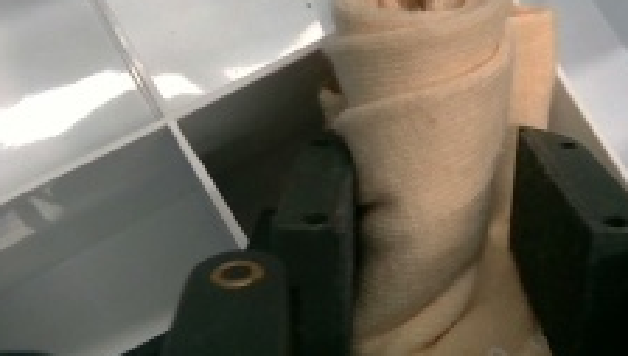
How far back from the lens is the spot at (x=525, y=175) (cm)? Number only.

7.8

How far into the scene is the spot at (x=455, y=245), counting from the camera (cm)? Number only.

7.7

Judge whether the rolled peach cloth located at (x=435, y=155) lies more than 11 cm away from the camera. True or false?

false

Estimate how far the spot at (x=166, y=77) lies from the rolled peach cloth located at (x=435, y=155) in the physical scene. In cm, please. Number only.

9.3

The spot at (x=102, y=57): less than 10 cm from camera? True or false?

false

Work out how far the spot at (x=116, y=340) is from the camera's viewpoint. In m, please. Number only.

0.138

